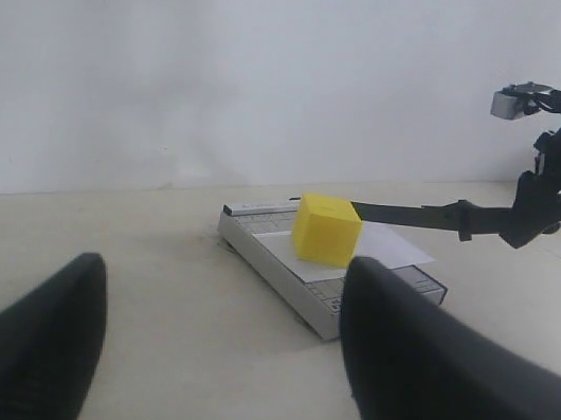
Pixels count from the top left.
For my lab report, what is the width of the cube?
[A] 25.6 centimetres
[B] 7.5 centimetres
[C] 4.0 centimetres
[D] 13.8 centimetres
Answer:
B
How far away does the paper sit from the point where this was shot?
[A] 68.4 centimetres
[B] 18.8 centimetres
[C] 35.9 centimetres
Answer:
A
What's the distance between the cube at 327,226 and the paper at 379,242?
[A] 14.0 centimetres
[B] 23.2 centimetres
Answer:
A
